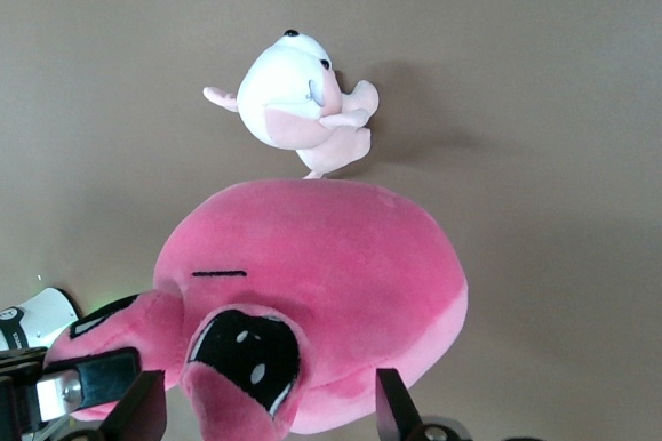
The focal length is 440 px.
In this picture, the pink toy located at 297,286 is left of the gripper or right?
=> Right
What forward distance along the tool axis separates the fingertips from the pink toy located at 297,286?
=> About 2.7 centimeters
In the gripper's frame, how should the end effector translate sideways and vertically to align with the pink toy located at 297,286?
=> Right: 1.1 centimeters, then up: 3.0 centimeters
